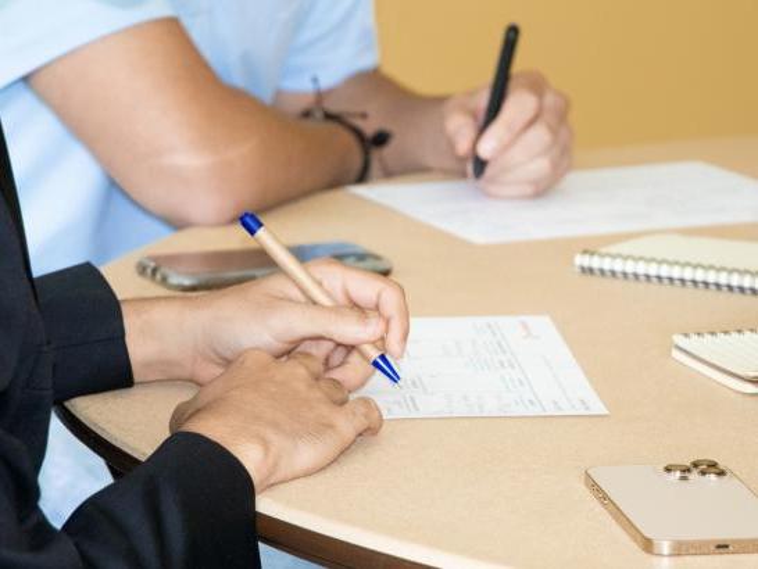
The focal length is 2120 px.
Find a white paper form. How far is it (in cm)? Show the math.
Pixel: (486, 372)
Edge pixels: (356, 394), (580, 369)
Span in pixels = √((580 - 356)² + (394 - 369)²) = 225 px
Real span ≈ 12.6 cm
Distance from the camera = focal length · real span / span in pixels = 2120 · 12.6 / 225 = 118.7 cm
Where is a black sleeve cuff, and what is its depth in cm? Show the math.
Pixel: (83, 332)
Edge pixels: (68, 269), (97, 392)
Span in pixels = √((97 - 68)² + (392 - 269)²) = 126 px
Real span ≈ 7.4 cm
Distance from the camera = focal length · real span / span in pixels = 2120 · 7.4 / 126 = 124.5 cm
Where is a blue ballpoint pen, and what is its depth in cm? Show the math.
Pixel: (310, 286)
Edge pixels: (243, 214), (399, 380)
Span in pixels = √((399 - 243)² + (380 - 214)²) = 228 px
Real span ≈ 12.8 cm
Distance from the camera = focal length · real span / span in pixels = 2120 · 12.8 / 228 = 119.0 cm
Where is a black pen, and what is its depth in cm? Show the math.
Pixel: (497, 89)
Edge pixels: (475, 176), (514, 24)
Span in pixels = √((514 - 475)² + (176 - 24)²) = 157 px
Real span ≈ 12.0 cm
Distance from the camera = focal length · real span / span in pixels = 2120 · 12.0 / 157 = 162.0 cm
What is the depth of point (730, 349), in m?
1.18
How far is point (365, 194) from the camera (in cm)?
161.7
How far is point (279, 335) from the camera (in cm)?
119.3
